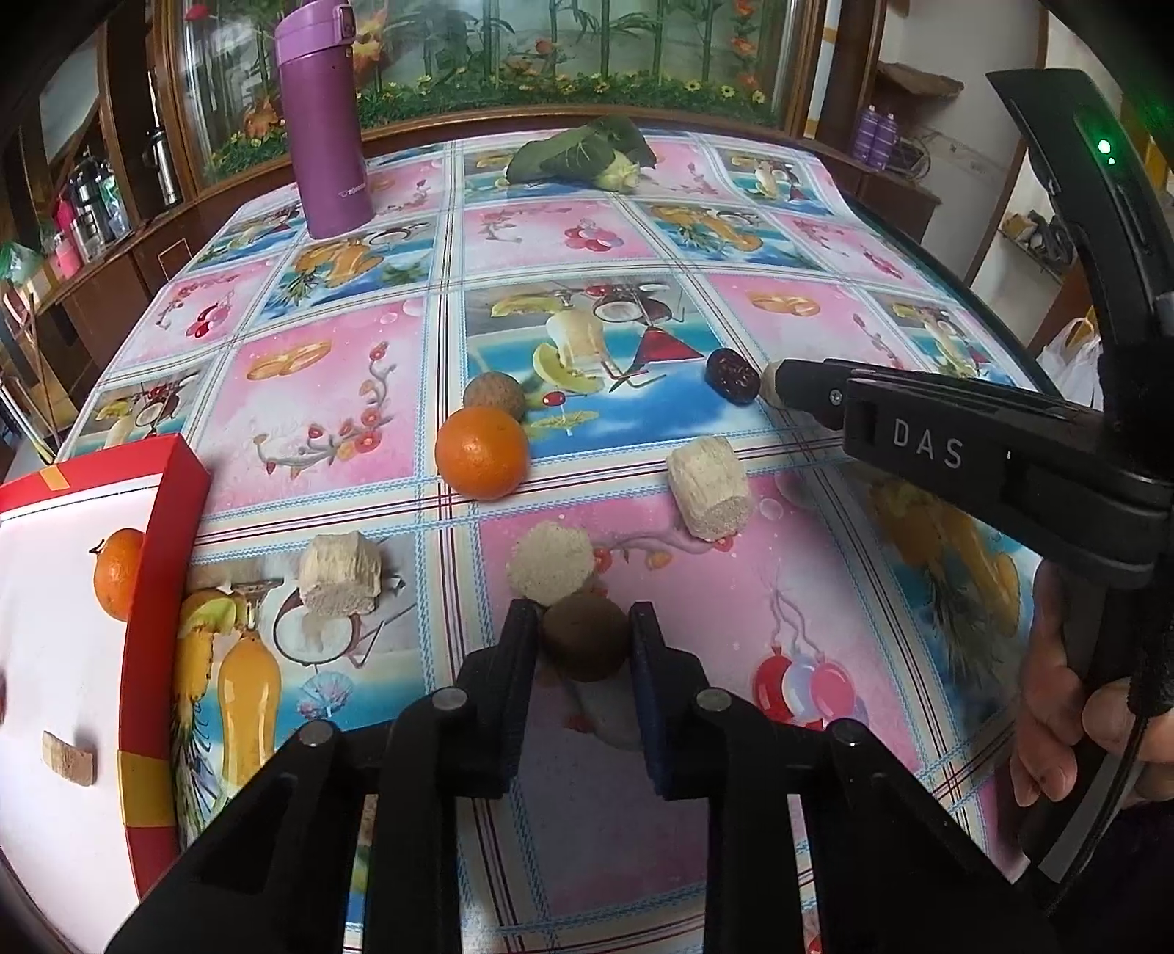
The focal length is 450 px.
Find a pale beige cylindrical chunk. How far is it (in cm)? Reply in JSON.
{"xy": [551, 563], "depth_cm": 12.7}
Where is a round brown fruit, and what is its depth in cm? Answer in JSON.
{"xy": [587, 646], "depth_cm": 11.3}
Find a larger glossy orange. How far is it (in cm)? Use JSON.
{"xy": [481, 453], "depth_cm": 13.8}
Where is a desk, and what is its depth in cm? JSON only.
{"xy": [734, 243], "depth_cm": 29.6}
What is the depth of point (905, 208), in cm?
98.6
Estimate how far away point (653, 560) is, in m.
0.144
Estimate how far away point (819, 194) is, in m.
0.418
